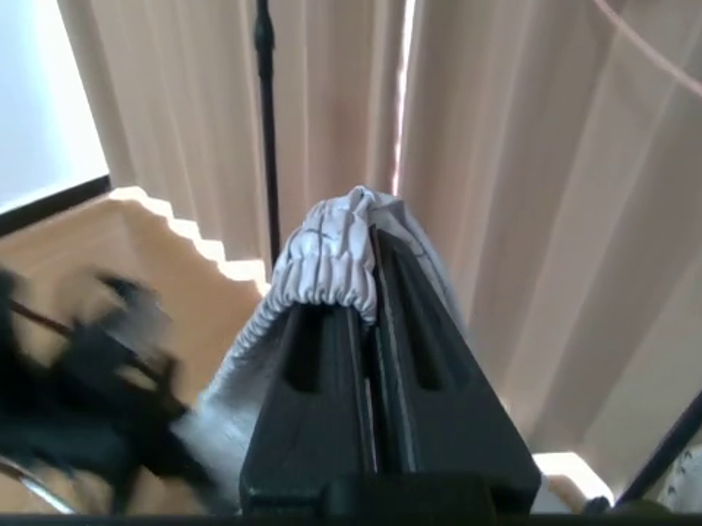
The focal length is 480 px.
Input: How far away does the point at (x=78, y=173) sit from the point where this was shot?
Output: about 171.3 cm
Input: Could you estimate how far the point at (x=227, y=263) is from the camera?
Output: about 138.5 cm
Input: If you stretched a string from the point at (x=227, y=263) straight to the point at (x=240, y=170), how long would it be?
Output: about 36.9 cm
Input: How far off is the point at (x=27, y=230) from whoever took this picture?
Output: about 165.3 cm
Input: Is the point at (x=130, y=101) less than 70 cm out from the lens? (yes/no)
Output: no
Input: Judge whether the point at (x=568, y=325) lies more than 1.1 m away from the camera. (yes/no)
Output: no
